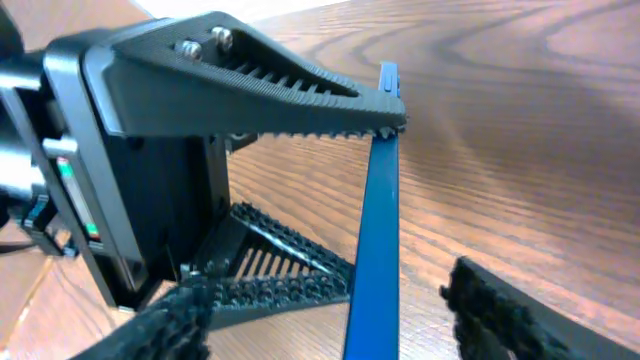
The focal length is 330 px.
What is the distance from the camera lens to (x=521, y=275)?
0.236 m

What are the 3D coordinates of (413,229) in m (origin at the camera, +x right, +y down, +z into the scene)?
(0.088, 0.046, 0.295)

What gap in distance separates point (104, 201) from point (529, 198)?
0.279 metres

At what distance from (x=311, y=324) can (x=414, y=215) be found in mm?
144

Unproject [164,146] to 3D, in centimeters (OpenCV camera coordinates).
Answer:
(-5.2, -1.1, 11.0)

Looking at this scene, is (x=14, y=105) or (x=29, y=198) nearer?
(x=14, y=105)

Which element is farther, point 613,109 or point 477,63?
point 477,63

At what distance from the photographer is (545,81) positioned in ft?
0.922

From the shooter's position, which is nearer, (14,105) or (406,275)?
(14,105)

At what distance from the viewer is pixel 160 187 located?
108 millimetres

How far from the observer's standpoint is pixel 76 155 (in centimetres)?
8.4

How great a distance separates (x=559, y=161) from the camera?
0.825 feet

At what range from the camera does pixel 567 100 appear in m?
0.265

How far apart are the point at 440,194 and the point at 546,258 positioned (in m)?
0.093

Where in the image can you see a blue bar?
(379, 220)

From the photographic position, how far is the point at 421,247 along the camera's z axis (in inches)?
11.19

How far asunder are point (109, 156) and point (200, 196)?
65 millimetres

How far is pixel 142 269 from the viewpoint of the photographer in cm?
12.7
